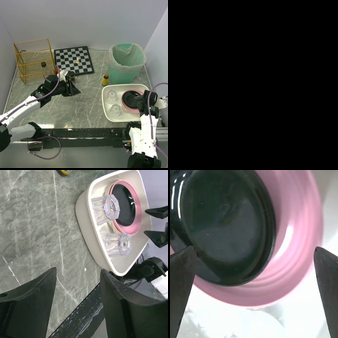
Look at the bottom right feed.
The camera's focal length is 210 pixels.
Approach-axis distance from fingertips to the pink plate at (x=292, y=232), please. (Unit: cm)

~4.8 cm

How far is it, along the gripper's heading, from the fingertips to the black plate at (x=217, y=213) (cm)?

~6.1 cm

Should the hand be moved left or right to match up with the pink plate at (x=292, y=232)?

right

Does the black plate at (x=217, y=213) sit on the left-hand side of the gripper in this picture? (Y/N)

Y

